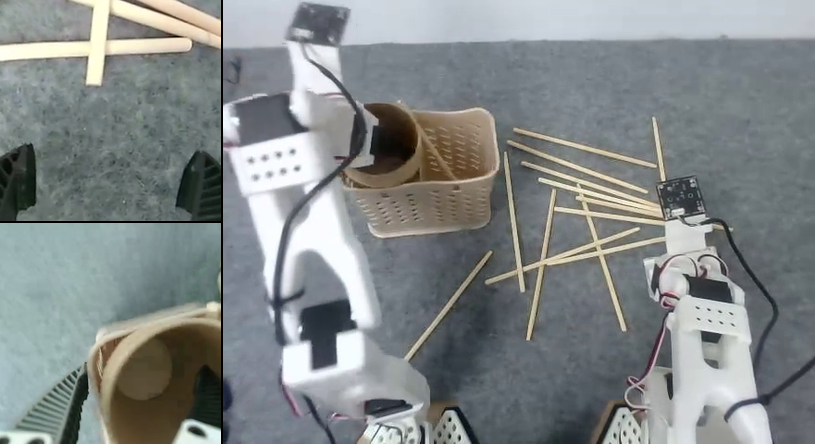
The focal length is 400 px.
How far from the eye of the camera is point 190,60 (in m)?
0.159

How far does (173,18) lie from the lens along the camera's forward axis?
0.157 m

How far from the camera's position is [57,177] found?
0.147 metres

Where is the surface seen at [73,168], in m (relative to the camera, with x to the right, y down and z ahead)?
(-0.014, 0.022, 0.148)

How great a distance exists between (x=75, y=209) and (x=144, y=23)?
74mm

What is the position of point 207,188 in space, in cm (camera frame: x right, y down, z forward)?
(2.6, 2.1, 11.4)

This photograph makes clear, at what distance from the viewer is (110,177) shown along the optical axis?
0.498ft

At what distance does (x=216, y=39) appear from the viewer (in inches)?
6.29

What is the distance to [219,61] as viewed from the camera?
162 mm

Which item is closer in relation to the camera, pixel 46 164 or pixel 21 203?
pixel 21 203

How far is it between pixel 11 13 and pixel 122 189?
7.7 centimetres

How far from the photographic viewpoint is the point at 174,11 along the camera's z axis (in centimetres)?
15.4

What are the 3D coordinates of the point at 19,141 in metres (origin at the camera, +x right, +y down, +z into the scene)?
(-0.033, 0.012, 0.143)

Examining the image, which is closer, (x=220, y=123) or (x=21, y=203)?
(x=21, y=203)

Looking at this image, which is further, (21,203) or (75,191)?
(75,191)

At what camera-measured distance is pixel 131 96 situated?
0.153m

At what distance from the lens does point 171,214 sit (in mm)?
157

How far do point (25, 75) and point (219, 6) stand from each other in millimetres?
80

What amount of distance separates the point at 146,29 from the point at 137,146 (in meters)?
0.045

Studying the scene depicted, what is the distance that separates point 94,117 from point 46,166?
1.00 inches
